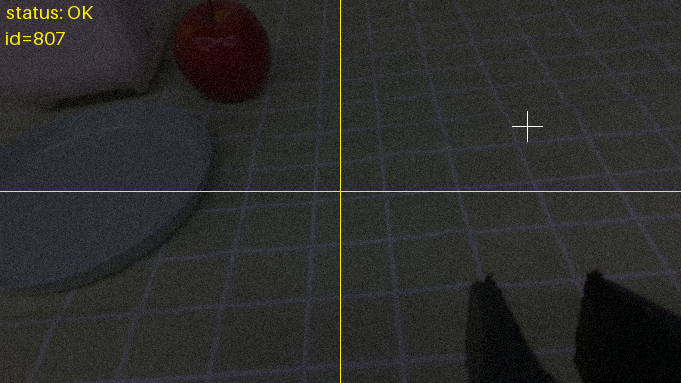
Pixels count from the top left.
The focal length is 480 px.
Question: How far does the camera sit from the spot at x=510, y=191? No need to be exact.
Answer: 12 inches

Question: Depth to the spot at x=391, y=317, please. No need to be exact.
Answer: 10 inches

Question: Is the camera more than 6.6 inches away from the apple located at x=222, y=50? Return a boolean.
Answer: true

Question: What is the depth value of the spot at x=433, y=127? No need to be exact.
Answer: 14 inches

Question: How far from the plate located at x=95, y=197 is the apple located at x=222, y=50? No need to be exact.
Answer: 6 inches

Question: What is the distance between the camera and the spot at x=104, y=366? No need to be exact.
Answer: 10 inches

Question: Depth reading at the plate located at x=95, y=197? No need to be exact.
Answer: 14 inches

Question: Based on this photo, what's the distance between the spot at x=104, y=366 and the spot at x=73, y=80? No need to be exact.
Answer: 11 inches

